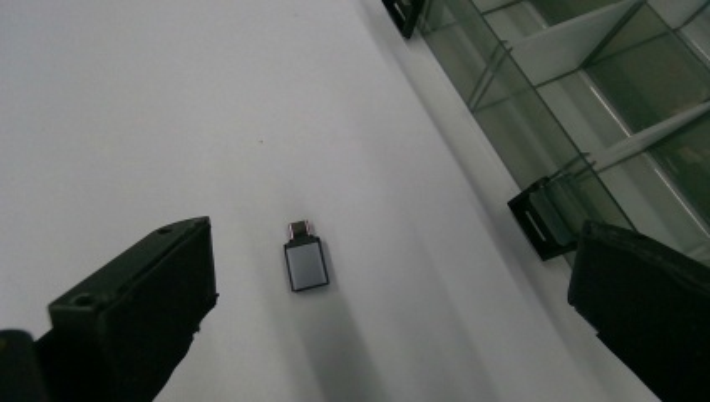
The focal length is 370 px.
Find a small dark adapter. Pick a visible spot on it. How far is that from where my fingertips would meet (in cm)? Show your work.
Where the fingertips would meet: at (383, 222), depth ≈ 11.2 cm
Small dark adapter: at (302, 248), depth ≈ 13.9 cm
Ahead = object depth - fingertip depth = 13.9 - 11.2 = 2.7 cm
Right of the fingertips ≈ -2.9 cm
Down from the fingertips ≈ 1.2 cm
Straight-line distance = sqrt(ahead^2 + right^2 + down^2) = sqrt(2.7^2 + (-2.9)^2 + 1.2^2) = 4.1 cm
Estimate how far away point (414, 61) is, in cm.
17.7
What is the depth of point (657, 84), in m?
0.15
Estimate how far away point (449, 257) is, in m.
0.15
